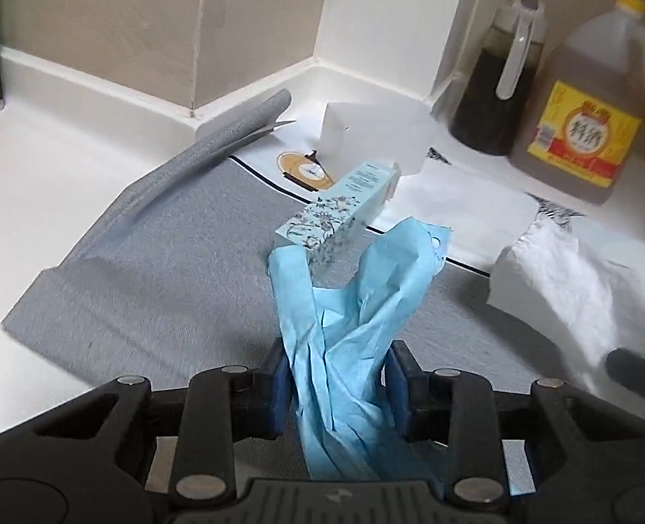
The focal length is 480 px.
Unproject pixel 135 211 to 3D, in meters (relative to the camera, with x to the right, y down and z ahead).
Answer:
(-0.122, -0.032, 0.290)

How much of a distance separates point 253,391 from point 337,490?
4.8 cm

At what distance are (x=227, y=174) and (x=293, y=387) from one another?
25.6 cm

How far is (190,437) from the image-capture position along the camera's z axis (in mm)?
76

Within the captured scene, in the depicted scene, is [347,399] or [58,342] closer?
[347,399]

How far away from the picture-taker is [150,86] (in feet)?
1.139

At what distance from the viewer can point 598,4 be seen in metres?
0.465

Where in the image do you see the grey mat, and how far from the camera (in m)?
(154, 275), 0.263 m

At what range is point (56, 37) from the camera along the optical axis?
360 millimetres

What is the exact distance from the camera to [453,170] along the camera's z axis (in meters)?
0.430

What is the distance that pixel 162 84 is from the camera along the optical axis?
0.343 m

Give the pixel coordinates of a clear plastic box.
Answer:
[357,139]

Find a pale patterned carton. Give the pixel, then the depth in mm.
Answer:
[335, 215], 292 mm

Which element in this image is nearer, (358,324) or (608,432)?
(608,432)

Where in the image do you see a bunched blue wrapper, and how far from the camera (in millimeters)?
(351, 320), 138 millimeters

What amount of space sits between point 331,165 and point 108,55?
21.7 centimetres

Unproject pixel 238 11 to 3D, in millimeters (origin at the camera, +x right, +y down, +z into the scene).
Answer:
(-71, -204, 345)

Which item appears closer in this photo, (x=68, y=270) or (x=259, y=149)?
(x=68, y=270)

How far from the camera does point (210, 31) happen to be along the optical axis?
1.063 feet

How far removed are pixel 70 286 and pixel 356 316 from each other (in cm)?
17.7

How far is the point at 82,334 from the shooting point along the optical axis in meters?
0.217
